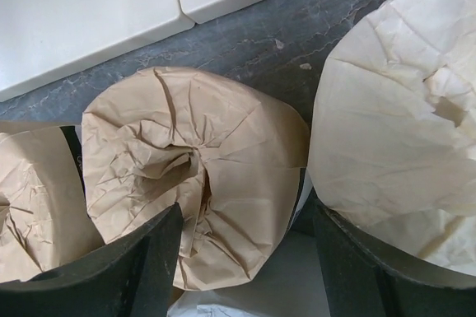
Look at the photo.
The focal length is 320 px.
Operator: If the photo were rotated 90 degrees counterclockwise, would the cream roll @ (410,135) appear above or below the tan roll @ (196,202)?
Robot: above
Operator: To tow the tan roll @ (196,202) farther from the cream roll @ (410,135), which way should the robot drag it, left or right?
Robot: left
